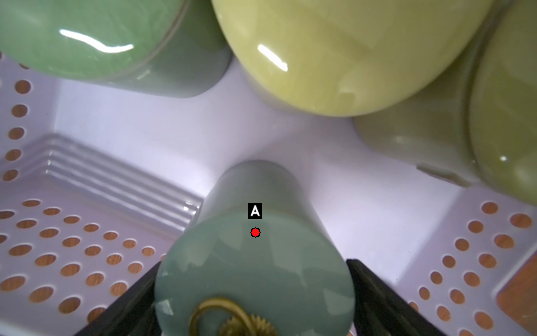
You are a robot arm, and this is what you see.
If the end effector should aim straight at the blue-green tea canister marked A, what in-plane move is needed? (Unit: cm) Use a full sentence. Aiming the tool tip at the blue-green tea canister marked A without moving forward requires 0.3 centimeters to the left and 3.9 centimeters up.
